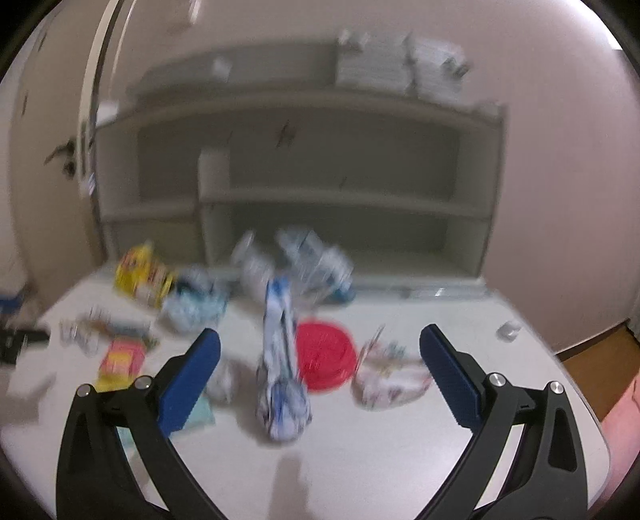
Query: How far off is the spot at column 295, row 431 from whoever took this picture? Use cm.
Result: 14.7 centimetres
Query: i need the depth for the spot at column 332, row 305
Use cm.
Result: 32.0 centimetres
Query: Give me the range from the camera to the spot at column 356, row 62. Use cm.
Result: 32.7 centimetres
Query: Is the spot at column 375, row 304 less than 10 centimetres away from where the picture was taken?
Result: No
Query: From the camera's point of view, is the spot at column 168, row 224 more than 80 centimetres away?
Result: No
